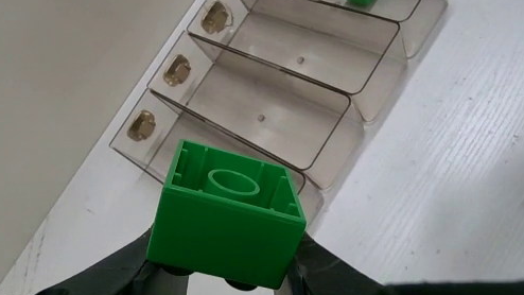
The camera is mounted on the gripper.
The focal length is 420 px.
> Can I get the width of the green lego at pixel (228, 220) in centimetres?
The physical width of the green lego at pixel (228, 220) comes out to 3.1 cm.
